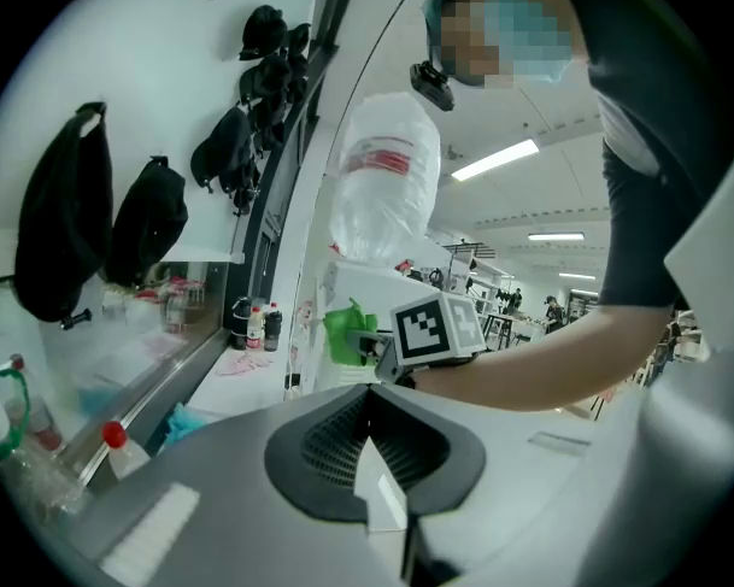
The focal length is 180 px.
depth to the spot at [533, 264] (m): 4.207
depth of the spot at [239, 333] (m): 0.722
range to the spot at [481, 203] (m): 3.098
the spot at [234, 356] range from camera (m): 0.650
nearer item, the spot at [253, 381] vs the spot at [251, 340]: spot at [253, 381]
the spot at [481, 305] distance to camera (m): 3.957
